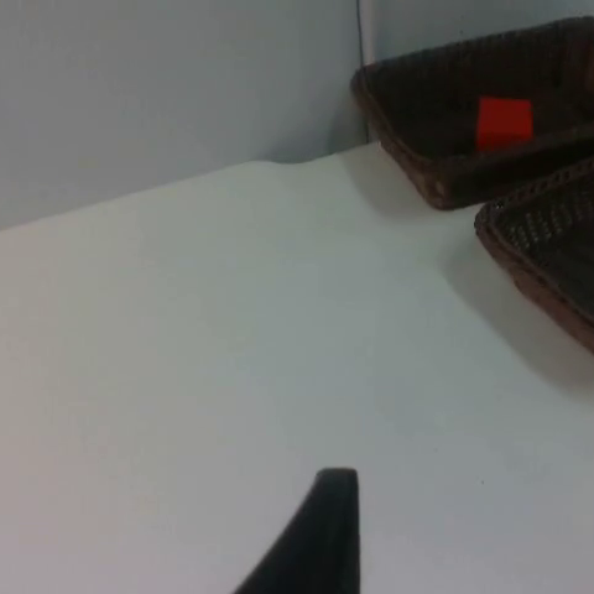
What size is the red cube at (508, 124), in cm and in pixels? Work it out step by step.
Real size ≈ 4.9 cm
Edge pixels: (477, 124), (532, 124)
Apparent size = 532 - 477 = 55 px
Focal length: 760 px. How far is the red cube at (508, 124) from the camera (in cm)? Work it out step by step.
Distance = focal length × real size / apparent size = 760 × 4.9 / 55 = 67.7 cm
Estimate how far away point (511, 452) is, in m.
0.52
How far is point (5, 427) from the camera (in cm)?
54.9
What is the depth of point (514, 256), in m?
0.56
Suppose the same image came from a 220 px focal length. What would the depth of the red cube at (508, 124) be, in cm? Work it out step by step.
Distance = focal length × real size / apparent size = 220 × 4.9 / 55 = 19.6 cm
